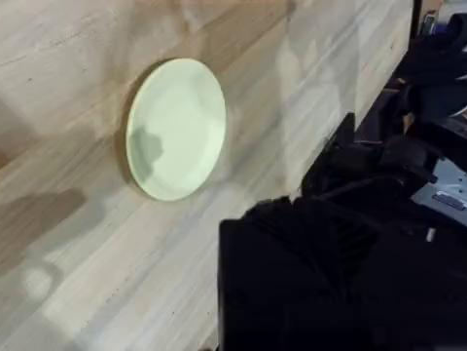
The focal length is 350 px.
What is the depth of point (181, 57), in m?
0.281
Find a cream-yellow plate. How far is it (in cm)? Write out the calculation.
Location: (177, 116)
Opposite edges: (176, 59), (176, 199)
Apparent span = 199 − 59 = 140 px
Actual span ≈ 11.6 cm
Distance from the camera = focal length × actual span ÷ apparent span = 350 × 11.6 ÷ 140 = 29.0 cm
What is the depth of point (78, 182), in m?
0.234
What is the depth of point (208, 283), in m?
0.399
